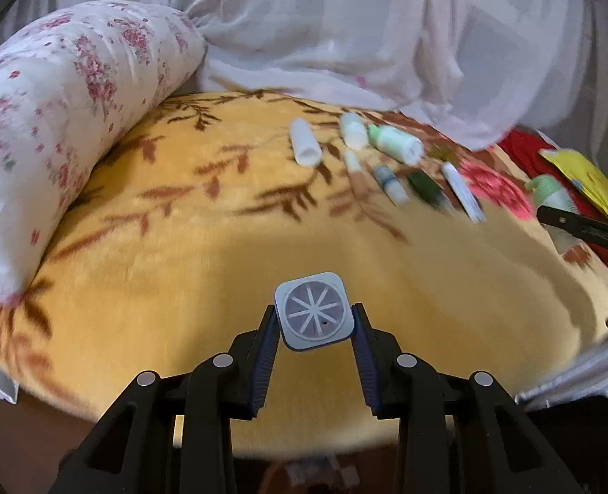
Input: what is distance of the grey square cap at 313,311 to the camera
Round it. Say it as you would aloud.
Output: Eleven centimetres
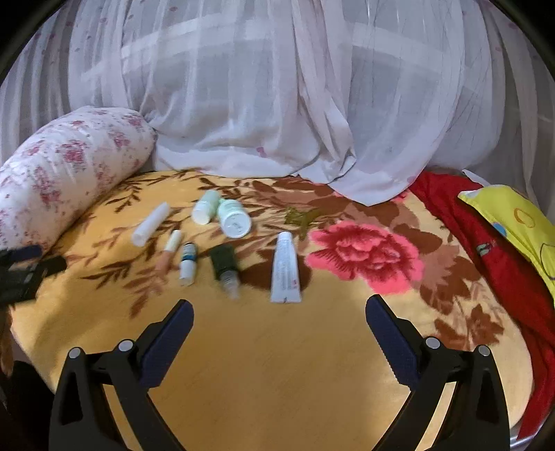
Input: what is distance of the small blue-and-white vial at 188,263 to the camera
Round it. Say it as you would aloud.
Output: Twenty-eight centimetres
